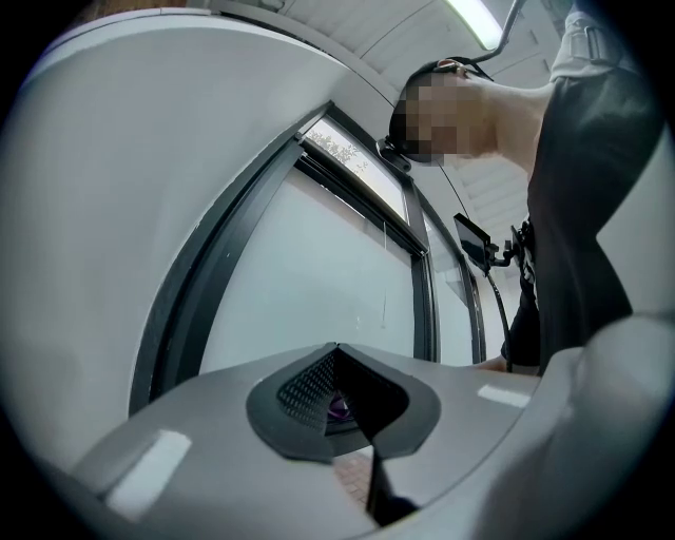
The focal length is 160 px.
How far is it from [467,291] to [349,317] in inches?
100.25

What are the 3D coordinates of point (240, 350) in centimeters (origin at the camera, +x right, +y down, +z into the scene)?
(-20.5, 17.2, 28.6)

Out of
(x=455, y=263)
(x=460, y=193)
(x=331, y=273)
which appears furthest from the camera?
(x=455, y=263)

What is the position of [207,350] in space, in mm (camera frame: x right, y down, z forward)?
(-260, 162, 243)

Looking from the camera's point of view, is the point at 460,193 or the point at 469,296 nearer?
the point at 460,193

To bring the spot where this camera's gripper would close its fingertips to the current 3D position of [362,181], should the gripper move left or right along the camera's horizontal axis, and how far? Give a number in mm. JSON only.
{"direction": "right", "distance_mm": 89}

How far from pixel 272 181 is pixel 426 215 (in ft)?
6.104

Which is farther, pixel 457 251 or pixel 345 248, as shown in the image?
pixel 457 251

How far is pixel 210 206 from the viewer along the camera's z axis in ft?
0.820

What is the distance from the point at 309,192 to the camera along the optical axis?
554mm

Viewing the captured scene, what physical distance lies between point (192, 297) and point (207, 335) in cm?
6.9

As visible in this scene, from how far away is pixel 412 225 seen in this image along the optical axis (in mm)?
1060

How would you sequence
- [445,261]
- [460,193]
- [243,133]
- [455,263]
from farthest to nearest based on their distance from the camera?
[455,263]
[445,261]
[460,193]
[243,133]

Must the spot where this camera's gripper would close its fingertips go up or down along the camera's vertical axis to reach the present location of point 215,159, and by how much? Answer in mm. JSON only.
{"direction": "up", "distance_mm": 251}

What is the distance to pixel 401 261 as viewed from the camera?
0.836 m

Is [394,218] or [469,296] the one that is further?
[469,296]

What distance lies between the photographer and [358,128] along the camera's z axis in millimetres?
1052

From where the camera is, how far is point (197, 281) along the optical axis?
0.225 metres

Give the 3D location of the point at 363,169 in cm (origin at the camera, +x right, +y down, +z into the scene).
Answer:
(18.4, -73.4, 104.4)

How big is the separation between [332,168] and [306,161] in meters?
0.099

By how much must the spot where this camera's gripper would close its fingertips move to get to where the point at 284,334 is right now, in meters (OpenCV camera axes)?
(-0.137, 0.104, 0.246)

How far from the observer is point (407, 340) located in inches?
26.17

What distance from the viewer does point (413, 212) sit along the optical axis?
1.122 metres

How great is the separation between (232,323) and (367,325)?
0.417 metres

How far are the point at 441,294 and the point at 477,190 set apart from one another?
139.1cm

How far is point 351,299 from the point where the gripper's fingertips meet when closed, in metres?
0.422

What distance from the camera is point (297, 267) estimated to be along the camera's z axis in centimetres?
43.7
